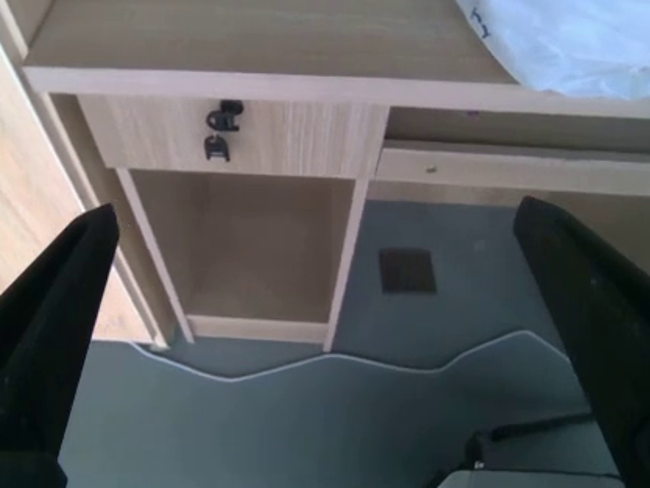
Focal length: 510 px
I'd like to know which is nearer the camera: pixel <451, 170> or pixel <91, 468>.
Pixel <451, 170>
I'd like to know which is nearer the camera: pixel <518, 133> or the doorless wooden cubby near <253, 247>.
Pixel <518, 133>
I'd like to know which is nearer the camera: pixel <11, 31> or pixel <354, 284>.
Pixel <11, 31>
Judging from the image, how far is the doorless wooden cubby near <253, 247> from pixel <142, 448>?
0.425 meters
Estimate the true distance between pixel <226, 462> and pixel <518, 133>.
0.727 meters
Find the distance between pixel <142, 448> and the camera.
0.923 meters
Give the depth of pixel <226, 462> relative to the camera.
0.926 meters
